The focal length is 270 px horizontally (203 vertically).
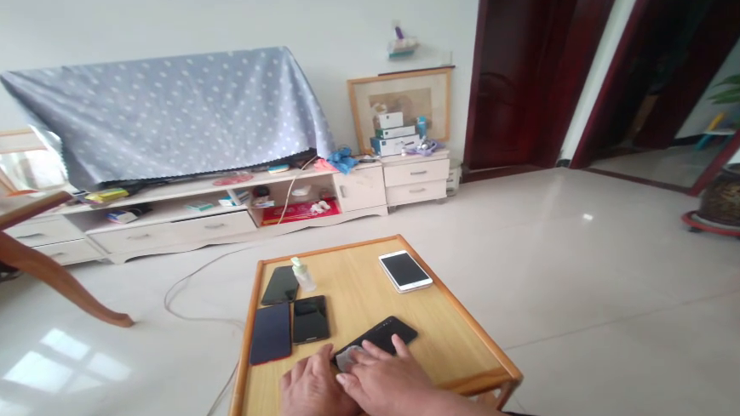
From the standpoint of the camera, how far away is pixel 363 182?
6.009 ft

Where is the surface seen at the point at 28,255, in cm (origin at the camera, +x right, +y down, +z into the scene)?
(-129.0, 24.2, 99.1)

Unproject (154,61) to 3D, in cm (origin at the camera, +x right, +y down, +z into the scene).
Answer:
(-103.4, -91.1, 144.2)

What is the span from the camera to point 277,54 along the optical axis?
1.51m

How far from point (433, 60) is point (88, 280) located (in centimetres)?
315.1

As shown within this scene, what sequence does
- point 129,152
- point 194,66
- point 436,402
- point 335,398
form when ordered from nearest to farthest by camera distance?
point 436,402 → point 335,398 → point 194,66 → point 129,152

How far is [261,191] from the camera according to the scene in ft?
6.87

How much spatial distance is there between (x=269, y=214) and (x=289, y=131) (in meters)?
0.82

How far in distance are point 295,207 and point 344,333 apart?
5.791 feet

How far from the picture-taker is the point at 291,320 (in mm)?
518

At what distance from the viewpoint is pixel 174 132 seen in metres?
1.64

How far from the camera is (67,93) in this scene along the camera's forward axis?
4.825 feet

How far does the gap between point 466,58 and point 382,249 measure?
1.97m

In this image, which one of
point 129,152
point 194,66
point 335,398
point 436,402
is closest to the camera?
point 436,402

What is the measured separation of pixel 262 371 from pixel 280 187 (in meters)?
1.65

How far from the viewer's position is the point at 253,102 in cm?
161.2

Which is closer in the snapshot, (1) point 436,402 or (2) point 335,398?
(1) point 436,402

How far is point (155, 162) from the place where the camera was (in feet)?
5.60

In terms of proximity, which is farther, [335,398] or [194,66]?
[194,66]

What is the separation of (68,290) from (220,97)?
1381 millimetres

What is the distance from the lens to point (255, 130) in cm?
168.0

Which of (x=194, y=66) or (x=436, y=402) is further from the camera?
(x=194, y=66)

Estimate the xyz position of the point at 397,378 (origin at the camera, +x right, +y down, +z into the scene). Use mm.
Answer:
(35, 287, 307)
